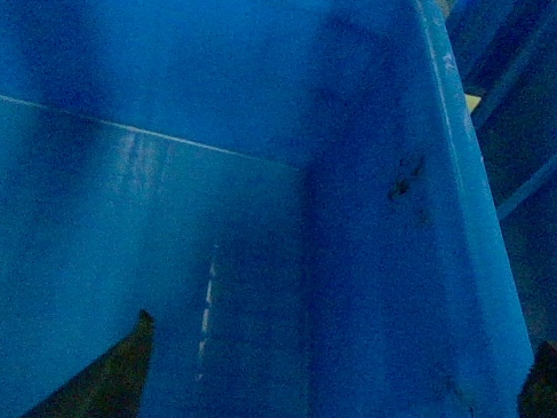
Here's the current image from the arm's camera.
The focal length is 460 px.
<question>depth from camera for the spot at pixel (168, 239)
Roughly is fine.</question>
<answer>31 centimetres</answer>
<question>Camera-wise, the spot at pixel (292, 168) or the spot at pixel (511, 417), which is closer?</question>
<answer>the spot at pixel (511, 417)</answer>
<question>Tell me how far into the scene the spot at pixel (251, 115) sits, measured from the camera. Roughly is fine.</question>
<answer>33 centimetres</answer>
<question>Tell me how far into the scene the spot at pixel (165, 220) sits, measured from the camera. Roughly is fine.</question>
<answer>31 centimetres</answer>
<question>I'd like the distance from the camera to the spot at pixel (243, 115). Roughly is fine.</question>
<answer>33 centimetres</answer>
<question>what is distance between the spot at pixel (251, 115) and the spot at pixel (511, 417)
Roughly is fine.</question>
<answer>26 centimetres</answer>
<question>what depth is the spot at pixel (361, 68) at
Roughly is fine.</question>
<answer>28 centimetres</answer>
